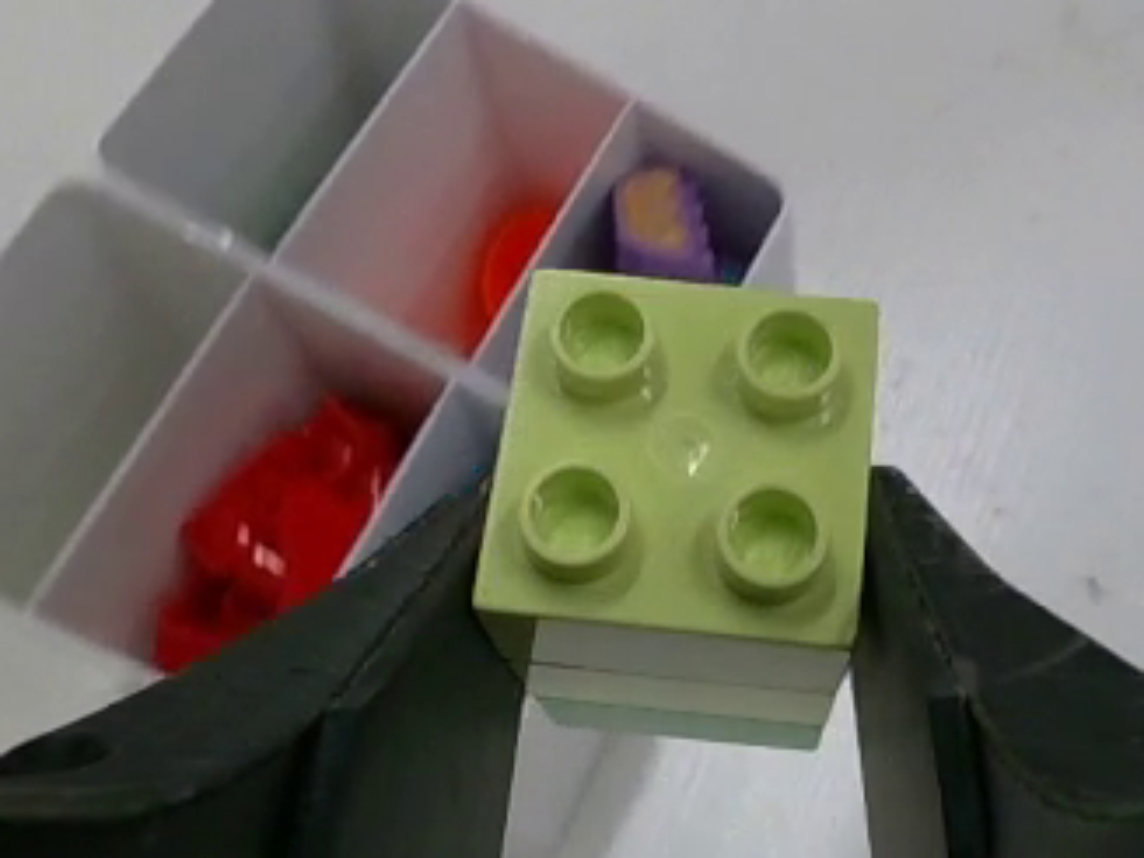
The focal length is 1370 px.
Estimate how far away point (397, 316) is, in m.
0.386
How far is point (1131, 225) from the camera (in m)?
0.448
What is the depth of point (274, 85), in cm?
38.1
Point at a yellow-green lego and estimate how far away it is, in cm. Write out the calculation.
Pixel: (673, 534)
Endpoints: (660, 673), (697, 286)
Span in pixels = √((697 − 660)² + (673 − 286)²) = 389 px
Physical span ≈ 3.4 cm
Depth = focal length × physical span ÷ span in pixels = 1370 × 3.4 ÷ 389 = 12.0 cm
